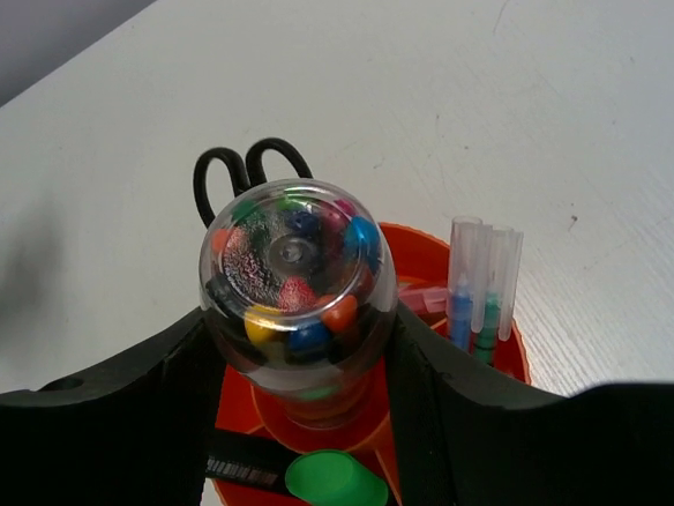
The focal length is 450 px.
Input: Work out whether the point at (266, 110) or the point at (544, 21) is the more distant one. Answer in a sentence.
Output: The point at (266, 110) is further.
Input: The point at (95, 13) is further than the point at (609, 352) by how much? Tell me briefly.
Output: Just about 33.9 centimetres.
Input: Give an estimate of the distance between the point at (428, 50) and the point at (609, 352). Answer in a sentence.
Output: The distance is about 26.5 centimetres.
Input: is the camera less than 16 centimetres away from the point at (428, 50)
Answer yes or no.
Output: No.
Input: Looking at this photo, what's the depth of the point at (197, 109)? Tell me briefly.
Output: 44.9 centimetres or so.
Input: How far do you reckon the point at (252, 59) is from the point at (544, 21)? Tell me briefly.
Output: Close to 26.5 centimetres.
